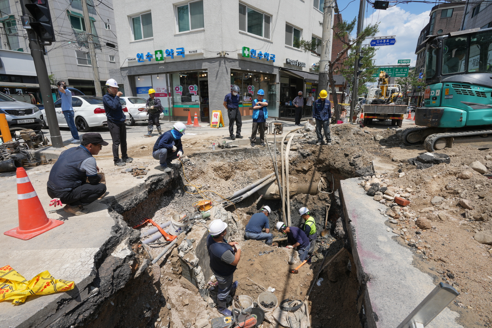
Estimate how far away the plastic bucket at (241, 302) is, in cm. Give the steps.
Opposite edges: (232, 302), (253, 302)
True size ~ 37.5 cm
Size in pixels = 253 - 232 = 21 px
Focal length ~ 230 px
Depth = focal length * true size / size in pixels = 230 * 37.5 / 21 = 410.7 cm
